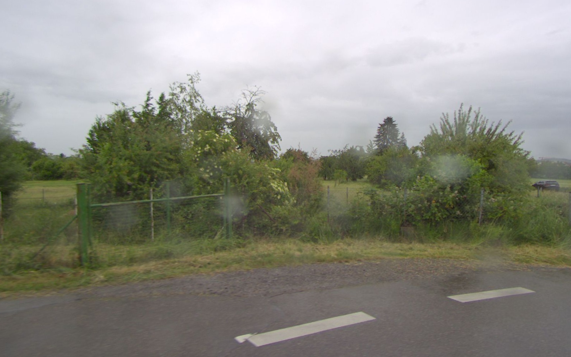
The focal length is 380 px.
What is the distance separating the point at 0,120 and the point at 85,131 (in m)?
8.42

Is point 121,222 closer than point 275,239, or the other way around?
point 275,239

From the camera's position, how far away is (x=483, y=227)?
30.6 feet

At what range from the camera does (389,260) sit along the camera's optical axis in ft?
24.2

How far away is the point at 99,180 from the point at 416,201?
10307mm

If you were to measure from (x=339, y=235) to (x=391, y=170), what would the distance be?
97.8ft

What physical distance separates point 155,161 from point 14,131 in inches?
238

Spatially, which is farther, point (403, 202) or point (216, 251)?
point (403, 202)

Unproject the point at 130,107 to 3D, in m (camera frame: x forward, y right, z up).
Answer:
(20.63, -8.58, 3.78)

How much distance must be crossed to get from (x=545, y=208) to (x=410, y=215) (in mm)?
3944

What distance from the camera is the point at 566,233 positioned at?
910 cm

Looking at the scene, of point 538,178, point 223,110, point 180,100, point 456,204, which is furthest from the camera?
point 223,110

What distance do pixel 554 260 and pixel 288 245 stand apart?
5.49 m

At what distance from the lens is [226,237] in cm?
848

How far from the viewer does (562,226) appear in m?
9.30

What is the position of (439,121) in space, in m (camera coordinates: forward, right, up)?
(29.98, 12.03, 4.24)

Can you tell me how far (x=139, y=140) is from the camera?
1258 centimetres

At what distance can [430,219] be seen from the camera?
9746mm

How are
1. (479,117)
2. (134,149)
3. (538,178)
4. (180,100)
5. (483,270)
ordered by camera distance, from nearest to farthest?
(483,270) < (538,178) < (134,149) < (180,100) < (479,117)

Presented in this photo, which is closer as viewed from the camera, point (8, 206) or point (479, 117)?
point (8, 206)

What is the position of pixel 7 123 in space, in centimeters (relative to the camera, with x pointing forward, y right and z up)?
(1310, -992, 187)

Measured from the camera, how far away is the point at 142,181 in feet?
39.1

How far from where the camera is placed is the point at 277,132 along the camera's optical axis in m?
41.6
